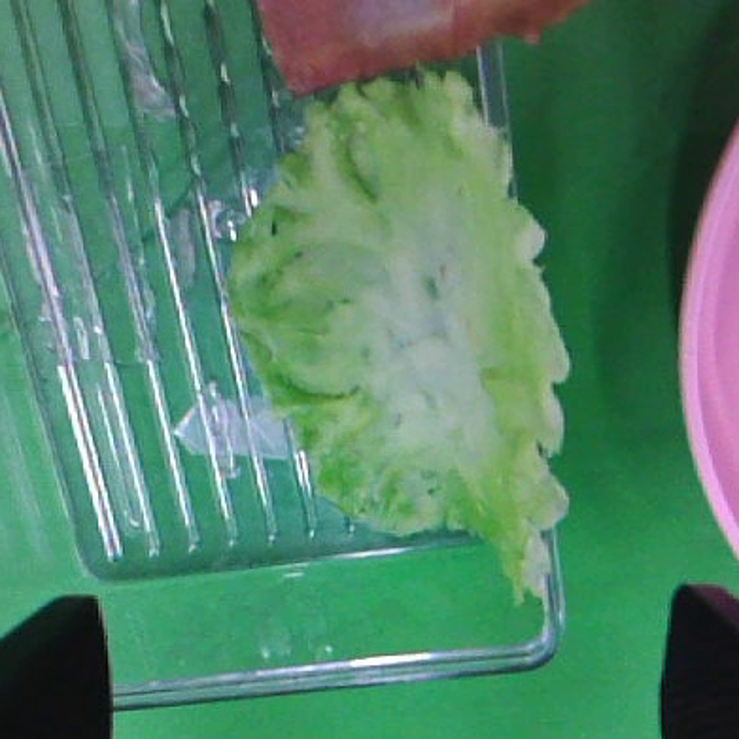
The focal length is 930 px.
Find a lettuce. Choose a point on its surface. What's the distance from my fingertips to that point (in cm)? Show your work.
Where the fingertips would meet: pixel (381, 657), depth ≈ 12.1 cm
Lettuce: pixel (392, 301), depth ≈ 22.0 cm
Ahead = object depth - fingertip depth = 22.0 - 12.1 = 9.9 cm
Right of the fingertips ≈ 0.3 cm
Down from the fingertips ≈ -5.8 cm
Distance = √(ahead² + right² + down²) = √(9.9² + 0.3² + (-5.8)²) = 11.5 cm
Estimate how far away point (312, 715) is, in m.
0.265
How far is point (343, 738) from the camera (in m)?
0.267
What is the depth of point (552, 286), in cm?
22.5
